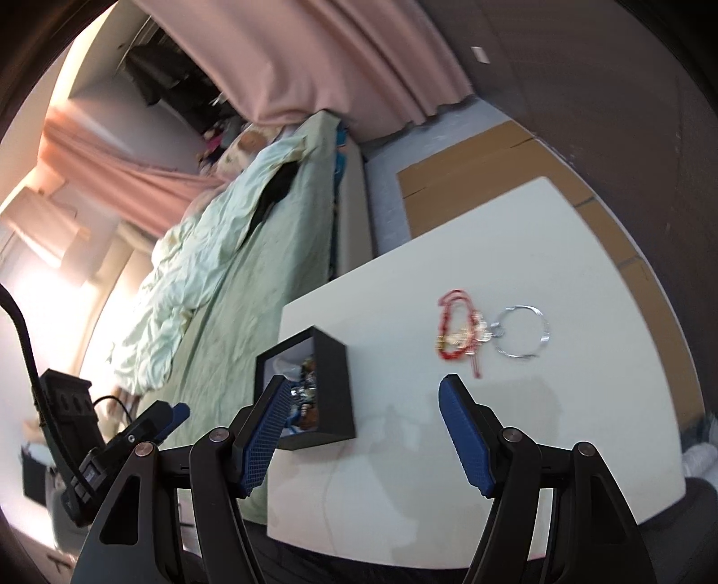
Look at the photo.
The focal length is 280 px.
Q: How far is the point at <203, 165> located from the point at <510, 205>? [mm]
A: 2396 millimeters
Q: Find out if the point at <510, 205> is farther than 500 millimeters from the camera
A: No
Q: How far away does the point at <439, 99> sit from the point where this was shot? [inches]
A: 47.7 inches
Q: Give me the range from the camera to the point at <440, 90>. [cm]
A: 115.1 centimeters
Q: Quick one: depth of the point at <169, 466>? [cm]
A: 6.0 centimeters
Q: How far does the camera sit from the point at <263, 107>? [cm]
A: 114.1 centimeters
